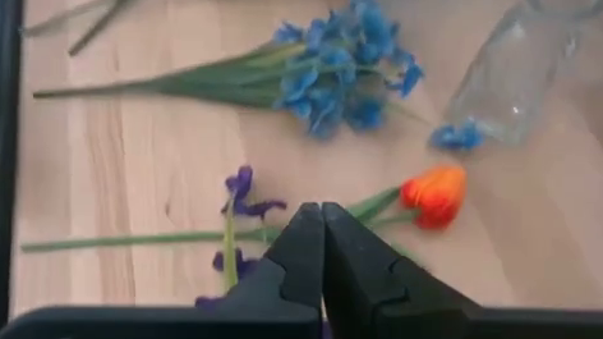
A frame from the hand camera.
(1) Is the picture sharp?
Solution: No, the picture is soft and somewhat blurry.
(2) The orange bud at pixel (433, 195) to the surface at (37, 209), how far? A rough figure will do.
Solution: I get 29 centimetres.
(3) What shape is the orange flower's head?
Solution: It is a rounded, cup-like oval.
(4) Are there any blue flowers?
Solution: Yes, there are.
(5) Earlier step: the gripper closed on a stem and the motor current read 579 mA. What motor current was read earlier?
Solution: The motor current read 579 mA.
